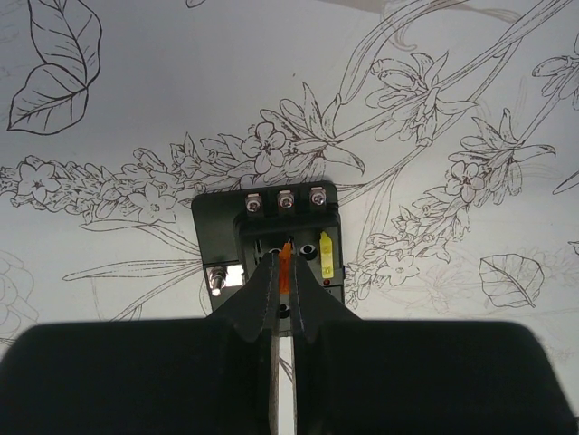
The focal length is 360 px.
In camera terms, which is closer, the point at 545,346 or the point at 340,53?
the point at 340,53

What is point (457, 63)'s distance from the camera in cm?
15.9

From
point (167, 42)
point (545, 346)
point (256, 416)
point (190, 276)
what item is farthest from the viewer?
point (545, 346)

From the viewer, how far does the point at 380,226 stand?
0.184m

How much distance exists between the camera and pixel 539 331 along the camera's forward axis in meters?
0.215

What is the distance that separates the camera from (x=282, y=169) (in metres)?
0.171

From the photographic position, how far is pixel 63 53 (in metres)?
0.148

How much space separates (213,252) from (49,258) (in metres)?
0.085

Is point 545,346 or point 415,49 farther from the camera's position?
point 545,346

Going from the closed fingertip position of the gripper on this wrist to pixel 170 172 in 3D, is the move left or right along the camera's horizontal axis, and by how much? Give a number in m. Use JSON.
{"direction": "left", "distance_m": 0.051}

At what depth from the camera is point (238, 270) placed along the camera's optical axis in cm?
18.1

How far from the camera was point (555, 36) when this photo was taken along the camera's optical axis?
0.158 metres

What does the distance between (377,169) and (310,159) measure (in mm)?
34

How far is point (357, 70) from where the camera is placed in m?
0.158

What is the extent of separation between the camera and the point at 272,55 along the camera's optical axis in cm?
15.4

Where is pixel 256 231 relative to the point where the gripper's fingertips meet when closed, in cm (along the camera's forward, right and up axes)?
(1.2, -0.9, 1.2)

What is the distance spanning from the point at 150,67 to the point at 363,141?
10.1cm

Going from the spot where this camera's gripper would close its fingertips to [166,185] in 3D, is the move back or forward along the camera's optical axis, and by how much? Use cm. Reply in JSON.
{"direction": "forward", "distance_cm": 2.1}

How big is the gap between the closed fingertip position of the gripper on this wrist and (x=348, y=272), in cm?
5.8

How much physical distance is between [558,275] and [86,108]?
0.860 ft

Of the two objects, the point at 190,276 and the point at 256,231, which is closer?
the point at 256,231

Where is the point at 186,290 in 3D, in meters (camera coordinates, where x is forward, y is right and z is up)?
(0.190, -0.055, -0.038)

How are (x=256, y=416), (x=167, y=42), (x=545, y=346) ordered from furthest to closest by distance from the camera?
(x=545, y=346)
(x=167, y=42)
(x=256, y=416)

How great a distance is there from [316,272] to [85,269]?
11.9 centimetres

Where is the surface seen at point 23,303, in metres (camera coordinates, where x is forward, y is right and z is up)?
(0.187, -0.142, -0.045)

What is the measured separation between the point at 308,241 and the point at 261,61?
0.273 ft

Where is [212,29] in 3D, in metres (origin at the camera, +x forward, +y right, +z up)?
(0.149, -0.033, 0.080)
